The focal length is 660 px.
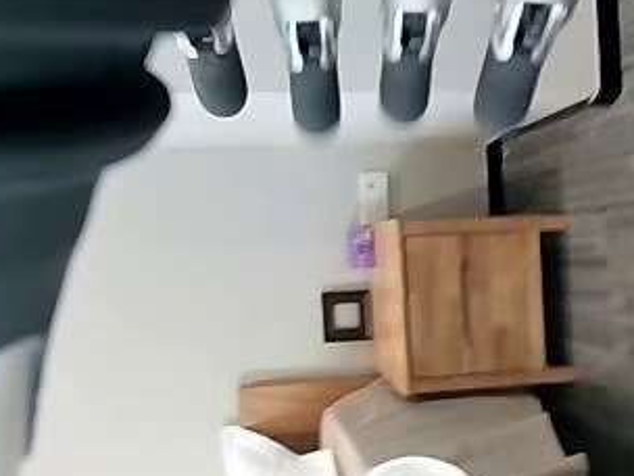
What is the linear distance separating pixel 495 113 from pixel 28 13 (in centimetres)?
12.6

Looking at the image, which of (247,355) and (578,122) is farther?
(247,355)

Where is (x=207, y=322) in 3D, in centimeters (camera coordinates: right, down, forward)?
(-27.6, 21.2, 166.1)

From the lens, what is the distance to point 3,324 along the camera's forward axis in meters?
0.089

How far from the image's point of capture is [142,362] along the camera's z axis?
1638 mm

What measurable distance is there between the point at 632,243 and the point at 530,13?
1.252m

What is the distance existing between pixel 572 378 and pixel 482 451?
515mm

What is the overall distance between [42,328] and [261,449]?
1.576 meters

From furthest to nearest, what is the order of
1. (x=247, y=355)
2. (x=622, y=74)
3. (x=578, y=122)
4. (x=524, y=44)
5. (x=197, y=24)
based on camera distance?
(x=247, y=355) → (x=578, y=122) → (x=622, y=74) → (x=524, y=44) → (x=197, y=24)

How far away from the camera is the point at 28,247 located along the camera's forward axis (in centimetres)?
8.4

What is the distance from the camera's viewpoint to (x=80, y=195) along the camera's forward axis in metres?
0.088

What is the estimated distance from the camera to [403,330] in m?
1.443

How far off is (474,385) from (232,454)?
0.606 m

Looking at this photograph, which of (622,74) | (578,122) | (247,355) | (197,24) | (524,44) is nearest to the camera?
(197,24)

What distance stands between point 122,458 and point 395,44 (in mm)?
1671

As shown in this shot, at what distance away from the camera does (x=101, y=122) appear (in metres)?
0.078

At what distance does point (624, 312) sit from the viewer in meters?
1.308

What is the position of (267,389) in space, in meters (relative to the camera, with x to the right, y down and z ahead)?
(-0.123, 0.378, 1.659)

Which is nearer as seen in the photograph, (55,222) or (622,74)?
(55,222)

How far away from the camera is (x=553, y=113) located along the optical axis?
4.801 feet

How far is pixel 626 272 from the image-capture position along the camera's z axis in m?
1.288

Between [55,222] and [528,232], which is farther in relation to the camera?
[528,232]

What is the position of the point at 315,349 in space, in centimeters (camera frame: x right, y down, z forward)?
(-0.3, 28.8, 171.2)
